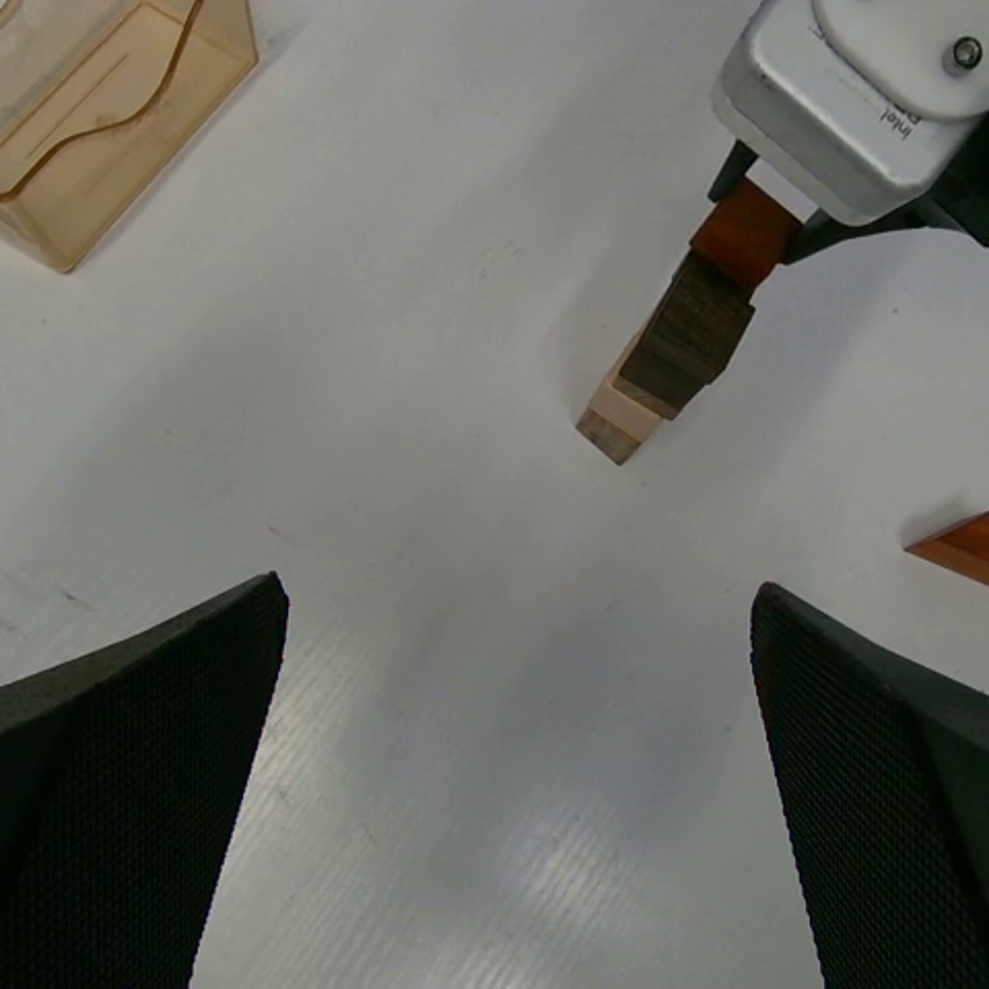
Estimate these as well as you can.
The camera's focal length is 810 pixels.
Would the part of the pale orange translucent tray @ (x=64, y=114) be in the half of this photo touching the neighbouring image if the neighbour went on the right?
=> No.
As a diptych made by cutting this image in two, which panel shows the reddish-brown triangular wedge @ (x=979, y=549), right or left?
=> Right.
